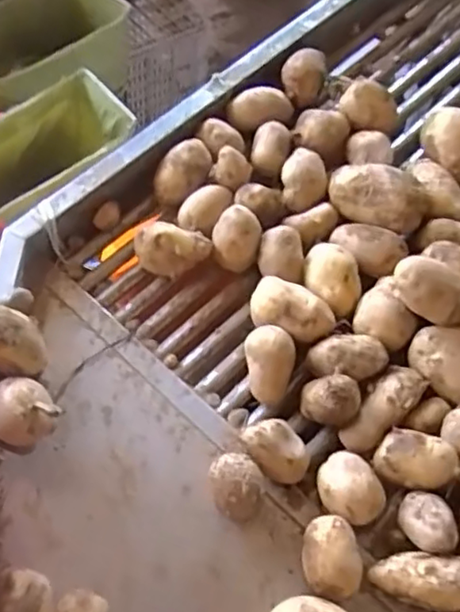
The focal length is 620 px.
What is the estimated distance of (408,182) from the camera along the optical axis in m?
0.711

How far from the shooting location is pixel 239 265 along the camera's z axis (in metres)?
0.703

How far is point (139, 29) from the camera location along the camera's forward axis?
1840 mm

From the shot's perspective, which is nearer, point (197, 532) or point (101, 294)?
point (197, 532)

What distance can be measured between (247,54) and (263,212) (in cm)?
22.2

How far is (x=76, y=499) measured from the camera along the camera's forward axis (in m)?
0.593

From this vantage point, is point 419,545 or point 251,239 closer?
point 419,545

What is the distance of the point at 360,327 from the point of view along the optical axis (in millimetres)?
650

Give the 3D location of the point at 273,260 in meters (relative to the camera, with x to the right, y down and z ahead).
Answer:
(0.047, -0.048, 0.688)

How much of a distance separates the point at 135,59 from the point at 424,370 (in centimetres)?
149.6

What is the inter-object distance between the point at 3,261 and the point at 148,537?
333 mm

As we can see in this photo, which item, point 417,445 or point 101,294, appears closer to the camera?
point 417,445

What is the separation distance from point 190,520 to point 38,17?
4.300 feet

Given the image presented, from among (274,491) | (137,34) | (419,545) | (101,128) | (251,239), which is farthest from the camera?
(137,34)

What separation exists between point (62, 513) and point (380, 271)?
1.375 feet

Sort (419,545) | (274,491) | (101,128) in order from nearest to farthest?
1. (419,545)
2. (274,491)
3. (101,128)

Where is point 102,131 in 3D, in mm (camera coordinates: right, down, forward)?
(-229, -311, 1139)

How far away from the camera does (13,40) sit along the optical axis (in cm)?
154.9

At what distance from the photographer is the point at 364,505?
0.551m

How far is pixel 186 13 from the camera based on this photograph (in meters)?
1.849

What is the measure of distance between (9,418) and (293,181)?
422mm

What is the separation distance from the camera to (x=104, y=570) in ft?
1.869

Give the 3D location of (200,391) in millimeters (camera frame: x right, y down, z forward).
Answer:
(-31, 90, 650)
